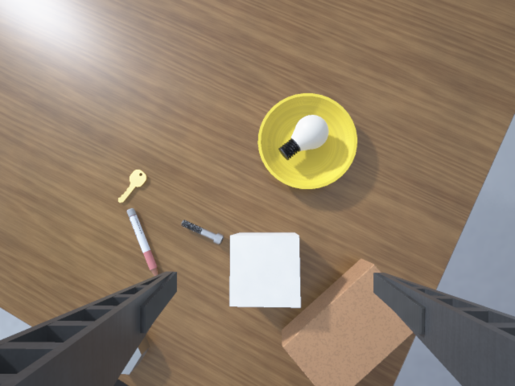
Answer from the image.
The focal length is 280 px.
Operator: Teleop check: in the wrist view, should I jog up or down to line up with the key, and how far in m? Answer in JSON. Positive means up.
Robot: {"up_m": 0.052}
Operator: How far is the bulb from the tool's pointing line, up or down, in the wrist camera image in m? Answer in JSON. Use signs: + is up.
Robot: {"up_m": 0.099}
Operator: Please report the left/right offset of the bowl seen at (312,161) from the gripper. [m] Answer in JSON. Positive means right.
Robot: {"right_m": 0.052}
Operator: Horizontal alignment with the box seen at (344,330) requires moving which way, left or right? Answer in JSON.
Robot: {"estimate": "right"}
